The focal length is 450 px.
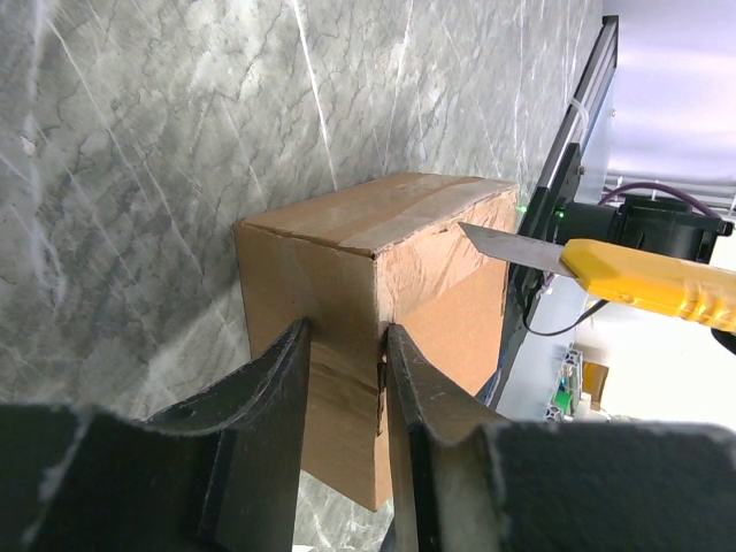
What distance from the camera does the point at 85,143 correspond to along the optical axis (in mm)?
113

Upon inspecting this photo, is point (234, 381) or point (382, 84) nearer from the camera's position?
point (234, 381)

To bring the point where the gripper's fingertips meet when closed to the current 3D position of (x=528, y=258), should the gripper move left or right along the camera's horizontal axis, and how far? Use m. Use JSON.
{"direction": "right", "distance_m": 0.050}

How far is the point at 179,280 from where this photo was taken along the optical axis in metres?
0.144

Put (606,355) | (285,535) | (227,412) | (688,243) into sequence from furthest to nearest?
(606,355) → (688,243) → (285,535) → (227,412)

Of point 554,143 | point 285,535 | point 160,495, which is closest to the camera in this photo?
point 160,495

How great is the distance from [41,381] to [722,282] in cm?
17.5

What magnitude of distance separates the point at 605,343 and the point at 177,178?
170.6 cm

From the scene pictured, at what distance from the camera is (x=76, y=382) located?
0.409ft

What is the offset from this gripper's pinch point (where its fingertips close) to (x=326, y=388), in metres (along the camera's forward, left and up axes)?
(0.005, 0.008, -0.020)

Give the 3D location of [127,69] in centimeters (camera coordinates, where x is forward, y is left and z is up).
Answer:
(11.7, 6.3, 5.5)

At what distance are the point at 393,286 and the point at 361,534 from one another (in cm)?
23.9

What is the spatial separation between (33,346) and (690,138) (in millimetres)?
819

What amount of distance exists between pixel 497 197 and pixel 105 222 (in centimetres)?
14.1

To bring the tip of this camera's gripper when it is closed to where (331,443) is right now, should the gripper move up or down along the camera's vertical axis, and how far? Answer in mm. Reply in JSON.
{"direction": "down", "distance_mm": 42}

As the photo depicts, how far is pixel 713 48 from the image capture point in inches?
21.52

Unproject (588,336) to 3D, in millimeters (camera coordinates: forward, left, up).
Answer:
(1569, -777, -201)

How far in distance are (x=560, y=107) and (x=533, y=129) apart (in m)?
0.086

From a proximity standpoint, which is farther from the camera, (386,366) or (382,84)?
(382,84)

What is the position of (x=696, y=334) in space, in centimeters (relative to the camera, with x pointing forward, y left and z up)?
(129.0, -95.6, -16.0)

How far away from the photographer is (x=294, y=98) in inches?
6.53

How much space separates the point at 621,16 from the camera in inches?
22.08

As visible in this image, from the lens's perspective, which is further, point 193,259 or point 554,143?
point 554,143

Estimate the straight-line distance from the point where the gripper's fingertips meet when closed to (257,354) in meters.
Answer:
0.046

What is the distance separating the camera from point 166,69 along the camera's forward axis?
0.125m

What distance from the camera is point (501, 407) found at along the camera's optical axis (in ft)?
1.719

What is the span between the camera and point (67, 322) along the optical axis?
0.391 ft
